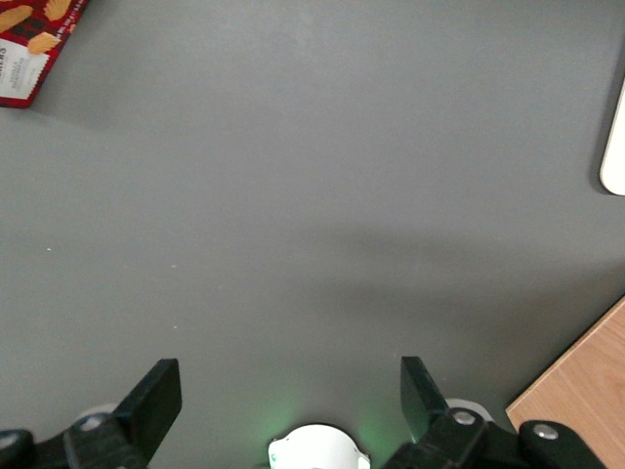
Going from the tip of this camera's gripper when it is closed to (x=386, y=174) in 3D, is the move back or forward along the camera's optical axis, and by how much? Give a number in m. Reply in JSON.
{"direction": "forward", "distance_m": 0.378}

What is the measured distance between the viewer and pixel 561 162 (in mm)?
519

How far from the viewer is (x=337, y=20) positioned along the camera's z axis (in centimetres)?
48.5

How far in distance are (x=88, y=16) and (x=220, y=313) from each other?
46.4 centimetres

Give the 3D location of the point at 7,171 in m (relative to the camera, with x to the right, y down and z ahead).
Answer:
(-0.474, -0.105, 0.580)

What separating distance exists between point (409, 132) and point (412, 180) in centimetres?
6.7

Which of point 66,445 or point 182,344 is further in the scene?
point 182,344

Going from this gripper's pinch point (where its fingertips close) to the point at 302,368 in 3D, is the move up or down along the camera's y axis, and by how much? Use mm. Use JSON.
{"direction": "down", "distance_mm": 171}

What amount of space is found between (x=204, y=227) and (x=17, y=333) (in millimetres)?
418

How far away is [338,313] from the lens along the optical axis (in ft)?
2.021

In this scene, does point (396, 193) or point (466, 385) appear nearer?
point (396, 193)

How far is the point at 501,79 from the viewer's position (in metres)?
0.492

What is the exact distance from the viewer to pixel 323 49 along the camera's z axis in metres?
0.497

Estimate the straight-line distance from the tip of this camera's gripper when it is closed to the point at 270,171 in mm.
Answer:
420

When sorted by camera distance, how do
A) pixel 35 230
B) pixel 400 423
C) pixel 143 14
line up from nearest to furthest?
pixel 143 14 → pixel 35 230 → pixel 400 423

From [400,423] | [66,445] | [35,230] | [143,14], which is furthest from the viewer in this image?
[400,423]

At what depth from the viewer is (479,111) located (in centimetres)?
50.6

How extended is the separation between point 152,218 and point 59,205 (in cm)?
15.2

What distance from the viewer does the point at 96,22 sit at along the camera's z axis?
1.662 ft

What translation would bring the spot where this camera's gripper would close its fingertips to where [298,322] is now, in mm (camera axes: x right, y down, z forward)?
(-16, 85, 464)

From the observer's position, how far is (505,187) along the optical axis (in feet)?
1.753

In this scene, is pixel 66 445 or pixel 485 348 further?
pixel 485 348

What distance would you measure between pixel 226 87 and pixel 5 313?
56.0 cm

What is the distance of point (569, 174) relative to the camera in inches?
20.56

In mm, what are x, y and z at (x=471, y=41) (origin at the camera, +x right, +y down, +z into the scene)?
(200, -253, 481)

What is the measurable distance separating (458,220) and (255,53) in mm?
368

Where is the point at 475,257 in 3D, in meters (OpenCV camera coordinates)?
(0.241, 0.027, 0.570)
